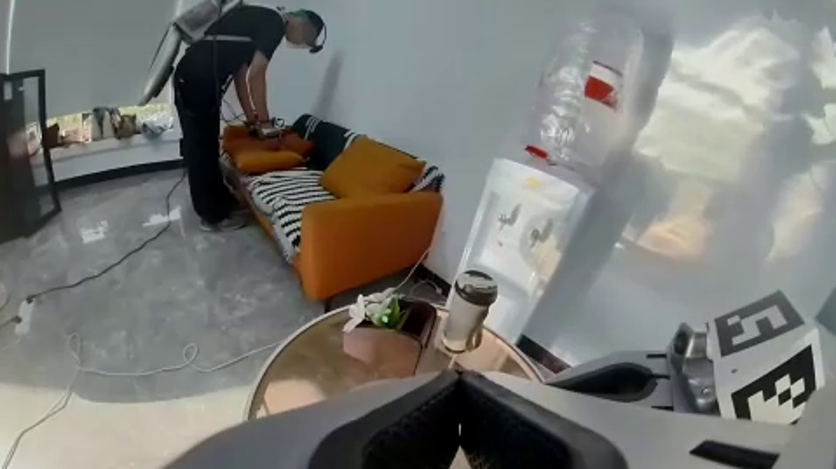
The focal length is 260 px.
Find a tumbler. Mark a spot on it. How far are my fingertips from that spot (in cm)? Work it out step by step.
Where the fingertips would meet: pixel (475, 364), depth ≈ 11.0 cm
Tumbler: pixel (466, 309), depth ≈ 50.7 cm
Ahead = object depth - fingertip depth = 50.7 - 11.0 = 39.7 cm
Right of the fingertips ≈ 1.1 cm
Down from the fingertips ≈ 7.7 cm
Straight-line distance = sqrt(ahead^2 + right^2 + down^2) = sqrt(39.7^2 + 1.1^2 + 7.7^2) = 40.5 cm
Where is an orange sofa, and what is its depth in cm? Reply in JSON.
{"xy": [360, 217], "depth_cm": 93.1}
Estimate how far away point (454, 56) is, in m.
1.077
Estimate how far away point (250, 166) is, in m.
1.217
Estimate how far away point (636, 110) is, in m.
0.737
